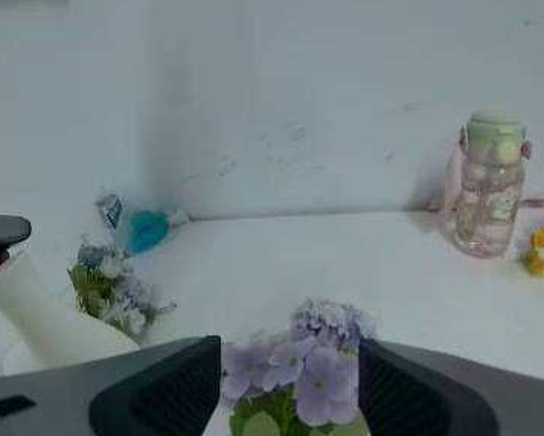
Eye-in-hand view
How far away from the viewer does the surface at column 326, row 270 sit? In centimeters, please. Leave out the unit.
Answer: 32.3
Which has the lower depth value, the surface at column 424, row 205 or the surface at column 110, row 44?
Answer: surface at column 424, row 205
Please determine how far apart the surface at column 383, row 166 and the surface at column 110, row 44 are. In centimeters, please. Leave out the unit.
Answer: 72.8
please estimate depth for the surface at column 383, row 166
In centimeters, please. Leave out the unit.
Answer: 38.1
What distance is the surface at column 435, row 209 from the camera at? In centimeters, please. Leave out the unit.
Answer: 36.1
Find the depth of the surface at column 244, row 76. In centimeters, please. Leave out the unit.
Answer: 39.7
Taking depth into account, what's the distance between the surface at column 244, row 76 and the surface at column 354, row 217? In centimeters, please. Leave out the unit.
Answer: 33.6
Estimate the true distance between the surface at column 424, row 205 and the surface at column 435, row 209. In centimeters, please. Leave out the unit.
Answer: 2.3
